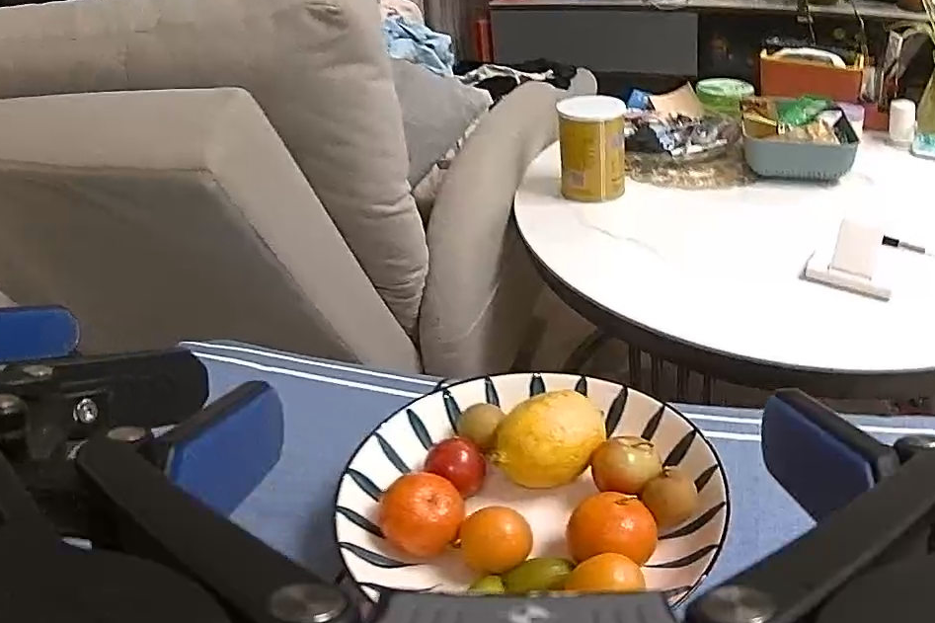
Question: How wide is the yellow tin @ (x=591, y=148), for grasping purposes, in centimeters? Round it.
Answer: 8 centimeters wide.

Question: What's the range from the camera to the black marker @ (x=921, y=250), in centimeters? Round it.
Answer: 76 centimeters or so.

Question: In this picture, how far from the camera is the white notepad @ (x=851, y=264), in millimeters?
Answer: Around 707 millimeters.

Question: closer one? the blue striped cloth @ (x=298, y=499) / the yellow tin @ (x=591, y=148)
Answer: Closer: the blue striped cloth

